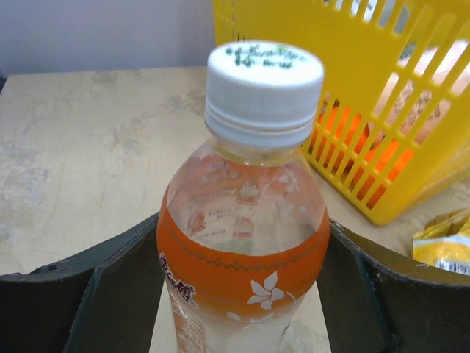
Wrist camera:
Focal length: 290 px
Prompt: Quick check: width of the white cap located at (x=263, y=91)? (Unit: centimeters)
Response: 3.2 cm

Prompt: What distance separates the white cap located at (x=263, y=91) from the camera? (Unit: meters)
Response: 0.075 m

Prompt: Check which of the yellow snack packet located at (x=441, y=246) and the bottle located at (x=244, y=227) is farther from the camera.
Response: The yellow snack packet

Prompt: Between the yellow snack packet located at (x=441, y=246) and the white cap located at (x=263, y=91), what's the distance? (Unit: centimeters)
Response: 27.3 cm

